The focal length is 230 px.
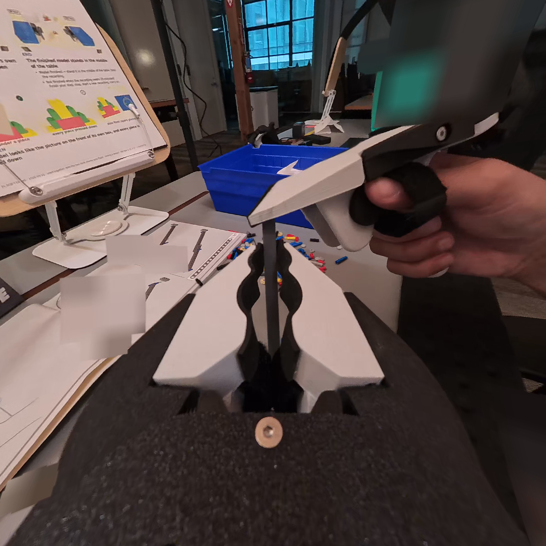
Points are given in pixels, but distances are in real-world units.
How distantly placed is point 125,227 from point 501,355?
0.622m

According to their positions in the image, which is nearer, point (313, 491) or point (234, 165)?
point (313, 491)

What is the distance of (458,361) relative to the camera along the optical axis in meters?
0.214

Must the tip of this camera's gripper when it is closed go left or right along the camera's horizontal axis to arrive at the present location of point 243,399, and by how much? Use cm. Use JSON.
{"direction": "left", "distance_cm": 2.0}

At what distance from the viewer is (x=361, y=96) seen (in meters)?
3.407

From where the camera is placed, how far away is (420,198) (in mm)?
121

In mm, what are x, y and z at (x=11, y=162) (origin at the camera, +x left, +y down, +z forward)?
(342, -145, 299)

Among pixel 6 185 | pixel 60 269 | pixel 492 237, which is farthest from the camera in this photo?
pixel 60 269

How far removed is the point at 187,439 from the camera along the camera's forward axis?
0.159 ft

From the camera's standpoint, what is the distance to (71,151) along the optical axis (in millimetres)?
349

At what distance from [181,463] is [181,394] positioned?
17 millimetres

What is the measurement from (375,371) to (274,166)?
0.625 m

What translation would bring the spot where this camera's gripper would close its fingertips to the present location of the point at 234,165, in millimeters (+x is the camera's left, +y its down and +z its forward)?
(97, -253, 418)

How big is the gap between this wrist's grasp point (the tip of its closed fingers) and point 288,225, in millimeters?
330

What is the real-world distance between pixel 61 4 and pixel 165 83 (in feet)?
16.063

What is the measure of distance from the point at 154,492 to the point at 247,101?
4899 mm

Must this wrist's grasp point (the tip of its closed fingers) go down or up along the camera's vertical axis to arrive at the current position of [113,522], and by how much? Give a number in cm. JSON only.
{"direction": "down", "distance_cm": 5.6}

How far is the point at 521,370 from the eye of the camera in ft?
0.810

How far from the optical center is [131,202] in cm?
61.1

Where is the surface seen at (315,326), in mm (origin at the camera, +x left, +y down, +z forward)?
(-15, 19, 81)

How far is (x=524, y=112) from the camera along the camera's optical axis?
31.15 inches

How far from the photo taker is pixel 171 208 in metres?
0.569

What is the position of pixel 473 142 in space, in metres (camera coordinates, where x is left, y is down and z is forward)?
(-0.127, -0.083, 0.145)

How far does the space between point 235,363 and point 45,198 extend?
42.6 cm

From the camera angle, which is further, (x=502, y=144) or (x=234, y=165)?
(x=502, y=144)

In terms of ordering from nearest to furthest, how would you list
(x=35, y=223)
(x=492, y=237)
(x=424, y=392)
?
1. (x=424, y=392)
2. (x=492, y=237)
3. (x=35, y=223)
